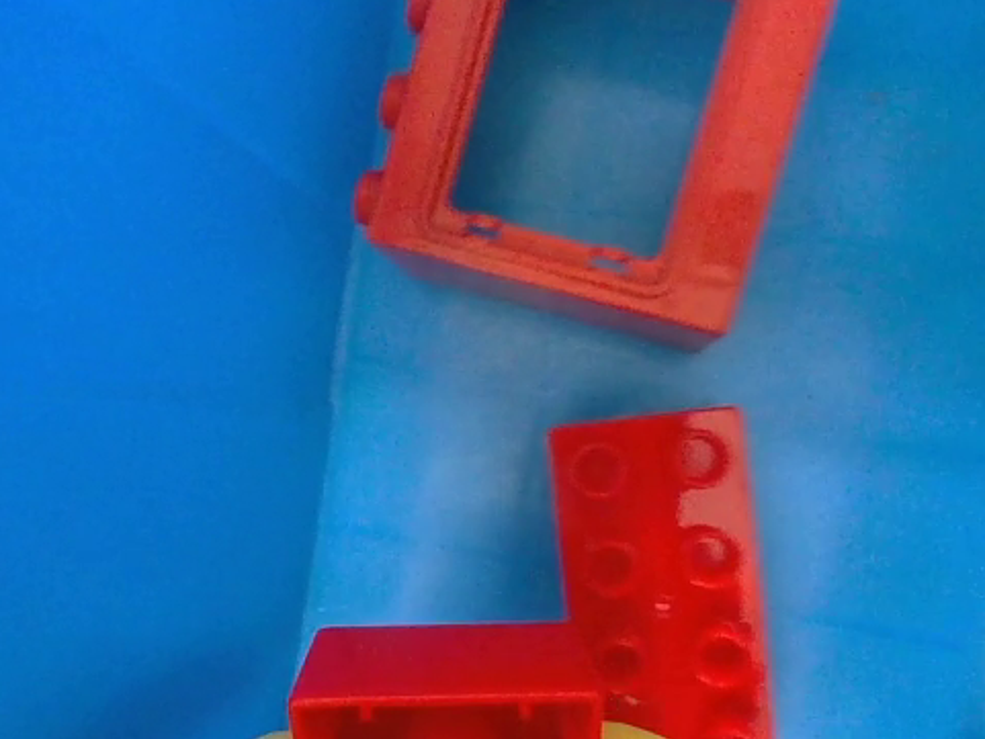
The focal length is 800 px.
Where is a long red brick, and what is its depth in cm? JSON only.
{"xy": [672, 580], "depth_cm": 13.0}
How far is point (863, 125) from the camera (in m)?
0.139
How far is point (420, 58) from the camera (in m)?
0.123
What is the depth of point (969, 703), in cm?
13.8
